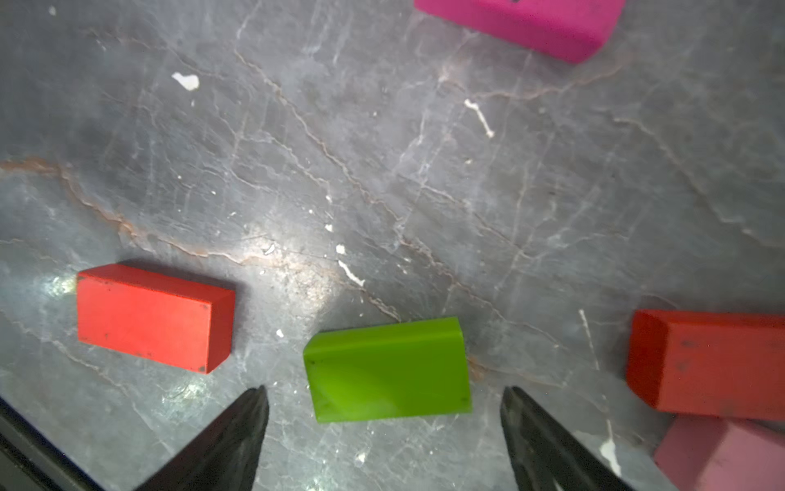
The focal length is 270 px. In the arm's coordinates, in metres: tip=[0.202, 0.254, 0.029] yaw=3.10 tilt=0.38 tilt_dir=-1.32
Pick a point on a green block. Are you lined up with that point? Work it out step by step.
Green block: at (393, 370)
Where the gripper would land: (387, 390)
Offset right in the picture ≈ 0.003 m
Offset up in the picture ≈ 0.007 m
Picture right, in the arm's axes = (cos(yaw), sin(yaw)) = (cos(3.10), sin(3.10)) = (-0.999, 0.042)
Picture up, in the arm's axes = (-sin(yaw), cos(yaw)) = (-0.042, -0.999)
Move = offset right × picture right + offset up × picture up = 0.003 × (-0.999, 0.042) + 0.007 × (-0.042, -0.999) = (-0.003, -0.007) m
New position = tip + move = (0.202, 0.254) + (-0.003, -0.007) = (0.199, 0.247) m
Length of the move = √((-0.003)² + (-0.007)²) = 0.008 m
Lined up (within 0.02 m)? 0.008 < 0.02, so yes
